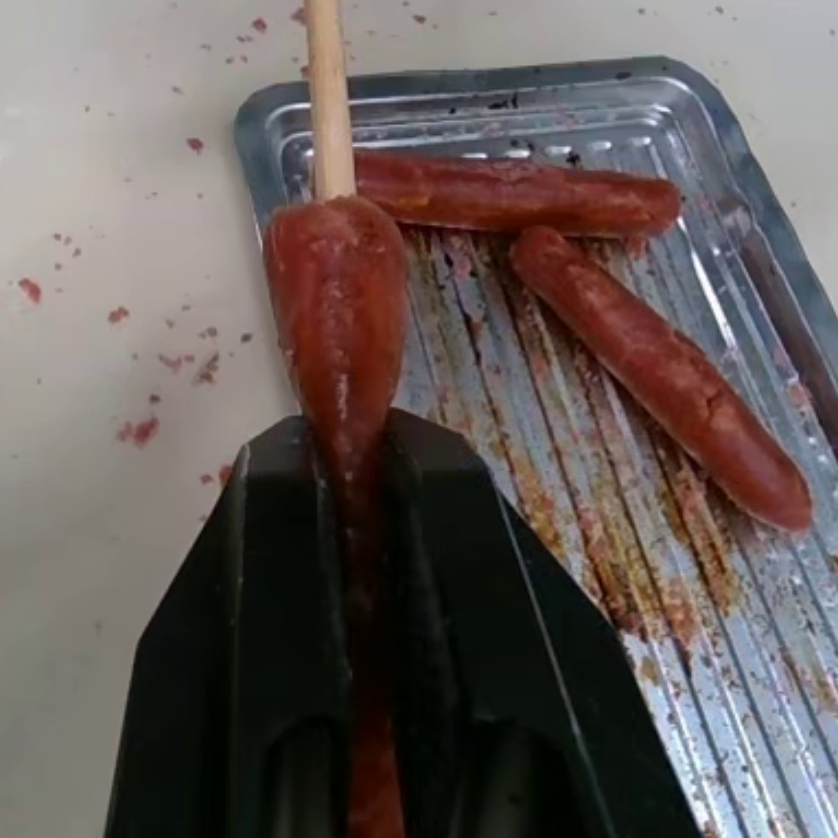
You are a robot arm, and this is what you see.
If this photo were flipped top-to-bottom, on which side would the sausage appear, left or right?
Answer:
right
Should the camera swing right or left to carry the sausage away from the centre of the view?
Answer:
left
